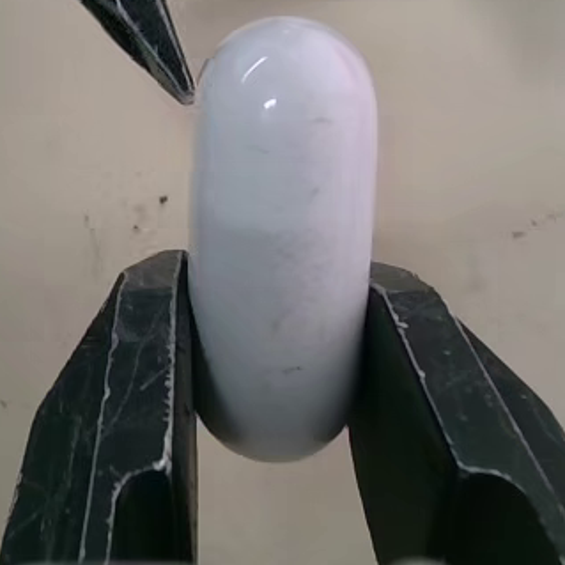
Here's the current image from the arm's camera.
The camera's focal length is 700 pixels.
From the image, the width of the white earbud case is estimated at 2 centimetres.
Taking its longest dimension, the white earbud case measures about 5 centimetres.
